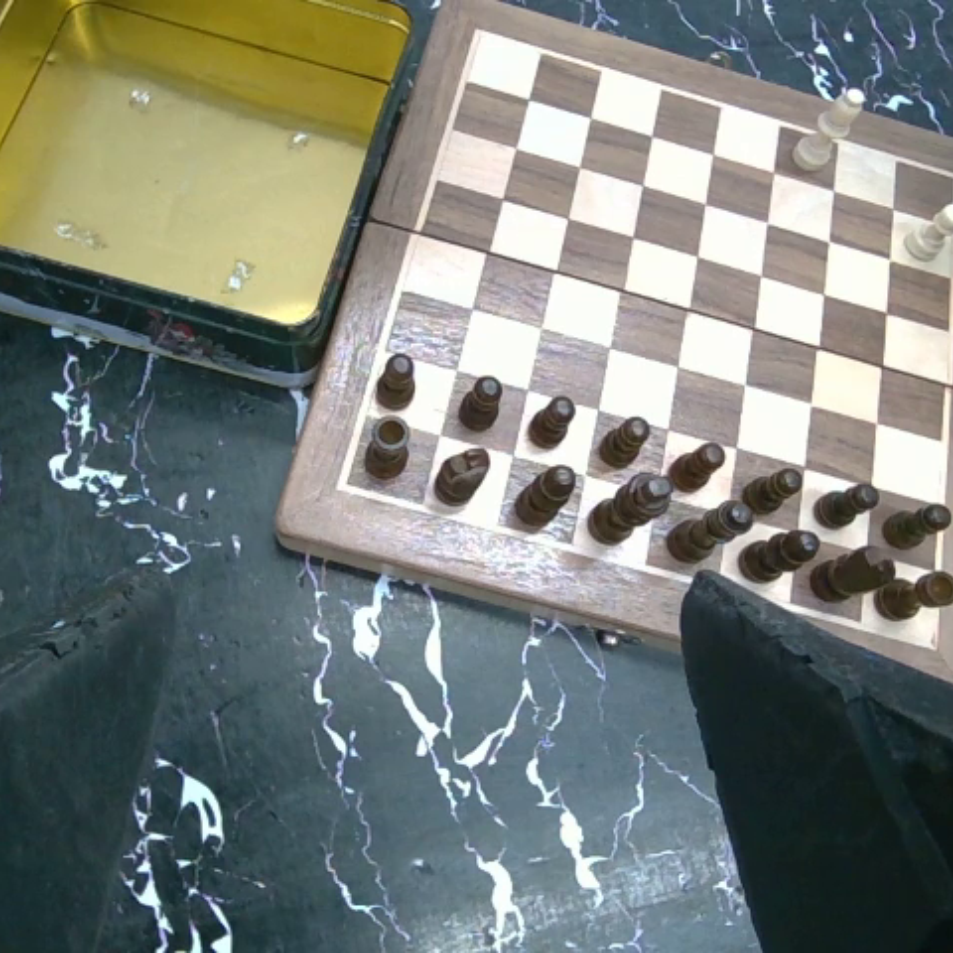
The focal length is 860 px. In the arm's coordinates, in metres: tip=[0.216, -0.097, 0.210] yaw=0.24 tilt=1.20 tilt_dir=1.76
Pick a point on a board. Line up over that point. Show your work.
Board: at (620, 267)
Going straight down, the gripper lands at: (363, 687)
Gap right in the picture ≈ 0.107 m
Gap up in the picture ≈ 0.181 m
Picture right, in the arm's axes = (cos(yaw), sin(yaw)) = (cos(0.24), sin(0.24)) = (0.971, 0.238)
Picture up, in the arm's axes = (-sin(yaw), cos(yaw)) = (-0.238, 0.971)
Move = gap right × picture right + gap up × picture up = 0.107 × (0.971, 0.238) + 0.181 × (-0.238, 0.971) = (0.061, 0.201) m
Goal = tip + move = (0.216, -0.097) + (0.061, 0.201) = (0.277, 0.104) m
Length of the move = √(0.061² + 0.201²) = 0.210 m
Already lined up (within 0.02 m)? 0.210 ≥ 0.02, so no
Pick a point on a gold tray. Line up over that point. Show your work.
Gold tray: at (141, 147)
Going straight down, the gripper lands at: (363, 687)
Gap right in the picture ≈ -0.110 m
Gap up in the picture ≈ 0.241 m
Picture right, in the arm's axes = (cos(yaw), sin(yaw)) = (cos(0.24), sin(0.24)) = (0.971, 0.238)
Picture up, in the arm's axes = (-sin(yaw), cos(yaw)) = (-0.238, 0.971)
Move = gap right × picture right + gap up × picture up = -0.110 × (0.971, 0.238) + 0.241 × (-0.238, 0.971) = (-0.164, 0.208) m
Goal = tip + move = (0.216, -0.097) + (-0.164, 0.208) = (0.052, 0.111) m
Length of the move = √((-0.164)² + 0.208²) = 0.265 m
Already lined up (within 0.02 m)? 0.265 ≥ 0.02, so no
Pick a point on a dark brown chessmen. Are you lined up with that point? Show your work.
Dark brown chessmen: at (908, 527)
Going straight down, the gripper lands at: (363, 687)
Gap right in the picture ≈ 0.217 m
Gap up in the picture ≈ 0.062 m
Picture right, in the arm's axes = (cos(yaw), sin(yaw)) = (cos(0.24), sin(0.24)) = (0.971, 0.238)
Picture up, in the arm's axes = (-sin(yaw), cos(yaw)) = (-0.238, 0.971)
Move = gap right × picture right + gap up × picture up = 0.217 × (0.971, 0.238) + 0.062 × (-0.238, 0.971) = (0.196, 0.112) m
Goal = tip + move = (0.216, -0.097) + (0.196, 0.112) = (0.412, 0.015) m
Length of the move = √(0.196² + 0.112²) = 0.226 m
Lined up (within 0.02 m)? 0.226 ≥ 0.02, so no
